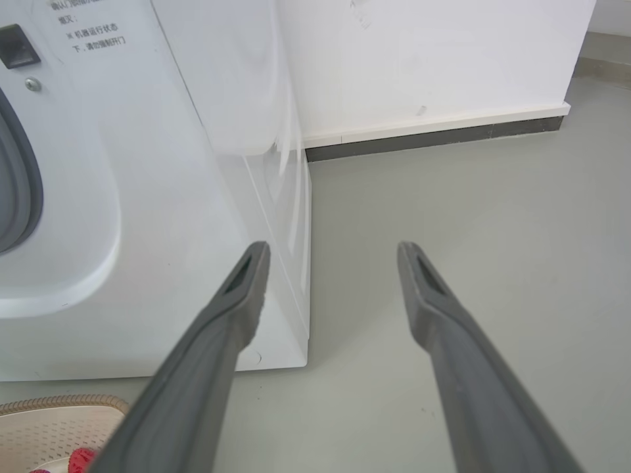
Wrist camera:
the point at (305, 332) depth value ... 51.3 centimetres
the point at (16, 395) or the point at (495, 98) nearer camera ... the point at (16, 395)
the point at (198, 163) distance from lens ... 22.8 centimetres
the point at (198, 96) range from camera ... 21.1 centimetres
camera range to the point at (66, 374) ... 51.7 centimetres
